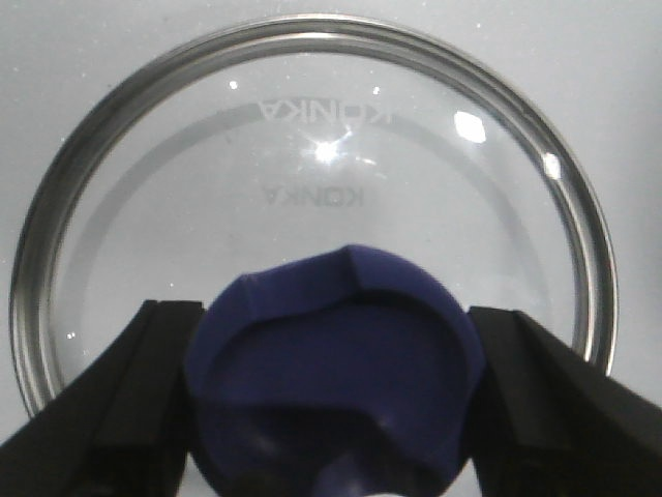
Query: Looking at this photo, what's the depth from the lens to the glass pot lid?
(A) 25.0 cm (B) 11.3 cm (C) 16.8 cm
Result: (C)
